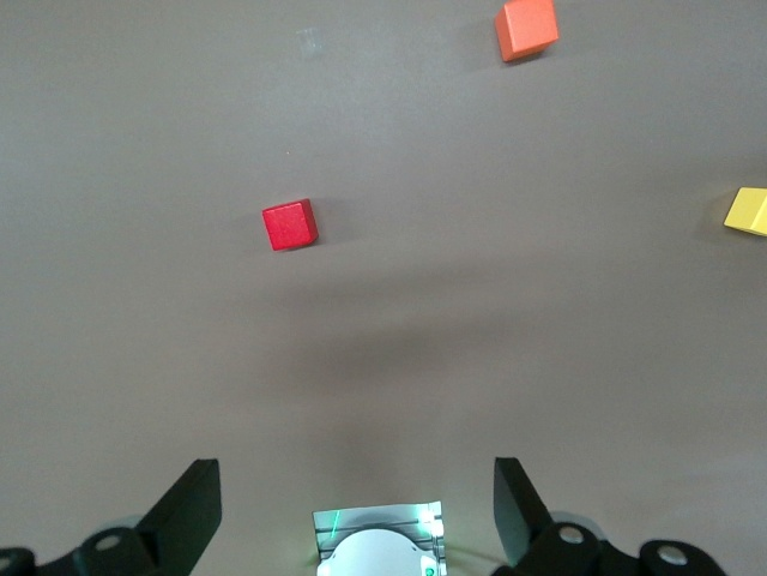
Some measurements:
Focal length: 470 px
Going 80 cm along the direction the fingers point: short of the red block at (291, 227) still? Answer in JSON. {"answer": false}
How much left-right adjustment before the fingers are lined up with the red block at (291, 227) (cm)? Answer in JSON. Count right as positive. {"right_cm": -10.2}
